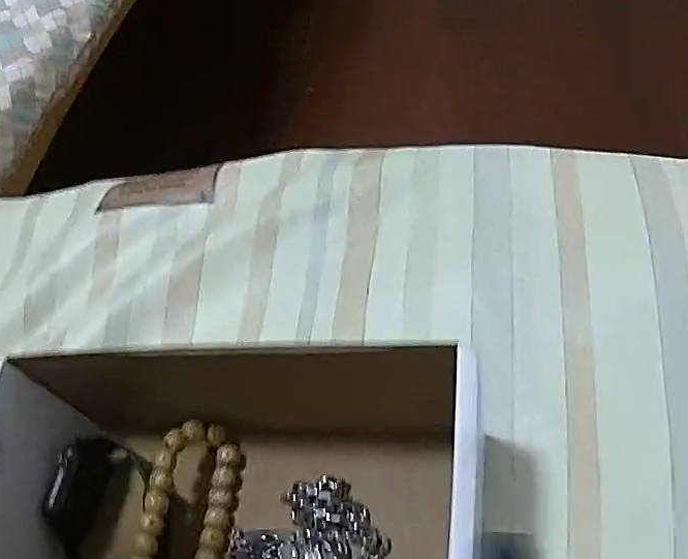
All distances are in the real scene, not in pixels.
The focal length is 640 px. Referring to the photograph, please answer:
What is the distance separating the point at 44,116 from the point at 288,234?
395 mm

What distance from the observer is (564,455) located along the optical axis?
218mm

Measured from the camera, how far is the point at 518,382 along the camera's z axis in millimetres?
239

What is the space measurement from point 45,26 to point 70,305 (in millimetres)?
420

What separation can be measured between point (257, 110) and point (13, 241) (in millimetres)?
797

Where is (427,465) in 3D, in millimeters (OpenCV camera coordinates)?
(31, 69, 228)

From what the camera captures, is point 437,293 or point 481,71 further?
point 481,71

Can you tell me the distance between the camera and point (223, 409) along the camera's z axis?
23.3 cm

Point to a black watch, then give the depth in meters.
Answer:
(82, 487), 0.235 meters

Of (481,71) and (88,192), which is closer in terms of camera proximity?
(88,192)

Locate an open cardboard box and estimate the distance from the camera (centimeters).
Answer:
(466, 513), 14.9 centimeters

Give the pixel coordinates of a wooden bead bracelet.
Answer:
(180, 523)

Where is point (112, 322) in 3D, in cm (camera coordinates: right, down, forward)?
(-11.4, 1.8, 29.8)

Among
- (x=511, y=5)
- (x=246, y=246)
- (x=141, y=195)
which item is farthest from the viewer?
(x=511, y=5)

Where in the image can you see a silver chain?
[330, 549]

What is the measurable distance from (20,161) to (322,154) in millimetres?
358

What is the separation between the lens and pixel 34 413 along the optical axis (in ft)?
0.759

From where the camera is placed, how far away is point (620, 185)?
0.902 feet

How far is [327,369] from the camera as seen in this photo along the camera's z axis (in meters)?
0.198

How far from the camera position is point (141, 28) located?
1422mm

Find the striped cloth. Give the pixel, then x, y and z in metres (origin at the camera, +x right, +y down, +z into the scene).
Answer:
(593, 306), at (0.102, 0.009, 0.247)

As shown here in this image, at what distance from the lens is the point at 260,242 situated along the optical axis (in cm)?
30.7
